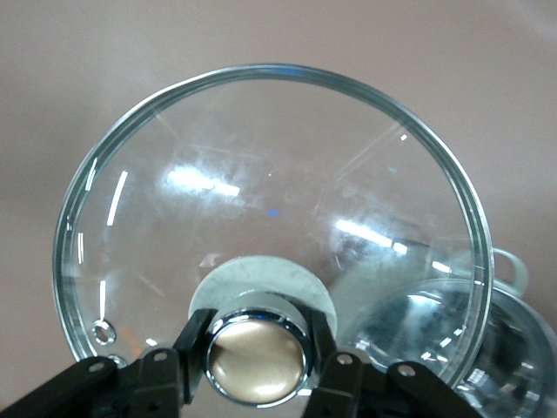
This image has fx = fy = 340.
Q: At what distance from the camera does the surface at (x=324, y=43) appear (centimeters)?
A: It's 42.5 cm away.
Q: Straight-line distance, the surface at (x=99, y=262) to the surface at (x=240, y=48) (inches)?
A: Around 13.2 in.
